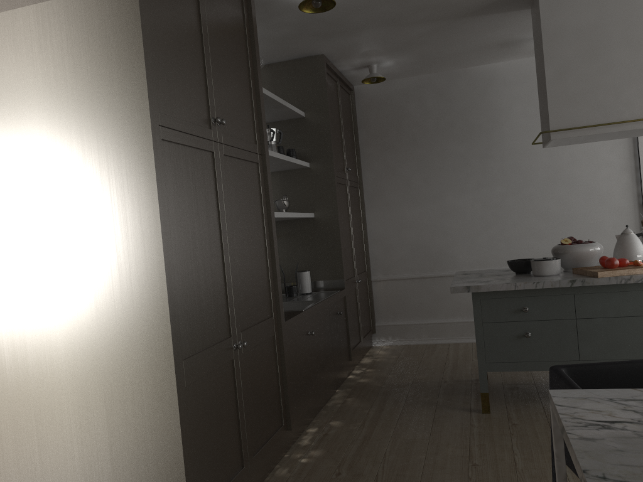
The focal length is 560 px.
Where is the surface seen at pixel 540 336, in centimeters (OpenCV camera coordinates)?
(117, 51, 297)

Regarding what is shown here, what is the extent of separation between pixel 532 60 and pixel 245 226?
11.0 feet

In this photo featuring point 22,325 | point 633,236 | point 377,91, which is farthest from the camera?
point 377,91

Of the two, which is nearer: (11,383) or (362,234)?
(11,383)

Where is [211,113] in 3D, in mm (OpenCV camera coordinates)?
(-444, -515, 2245)

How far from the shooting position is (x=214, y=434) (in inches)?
81.2

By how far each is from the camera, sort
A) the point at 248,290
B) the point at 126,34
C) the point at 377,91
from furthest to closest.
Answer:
the point at 377,91 > the point at 248,290 > the point at 126,34

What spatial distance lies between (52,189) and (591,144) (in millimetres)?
4159

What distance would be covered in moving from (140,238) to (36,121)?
56cm

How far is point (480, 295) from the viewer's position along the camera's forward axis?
3046 mm

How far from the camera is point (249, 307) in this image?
247 cm

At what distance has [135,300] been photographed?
181cm

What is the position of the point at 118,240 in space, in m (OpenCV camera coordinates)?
(-0.66, 0.00, 1.82)

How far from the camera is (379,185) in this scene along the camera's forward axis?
16.5 feet

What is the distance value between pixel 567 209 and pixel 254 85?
308 cm

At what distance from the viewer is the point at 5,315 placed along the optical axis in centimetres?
196

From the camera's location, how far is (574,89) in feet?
10.3

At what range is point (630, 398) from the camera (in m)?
1.43

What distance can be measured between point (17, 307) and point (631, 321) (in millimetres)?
2807

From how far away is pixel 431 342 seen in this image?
493cm

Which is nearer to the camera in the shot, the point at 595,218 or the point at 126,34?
the point at 126,34

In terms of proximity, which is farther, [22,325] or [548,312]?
[548,312]

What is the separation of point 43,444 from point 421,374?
2659 mm
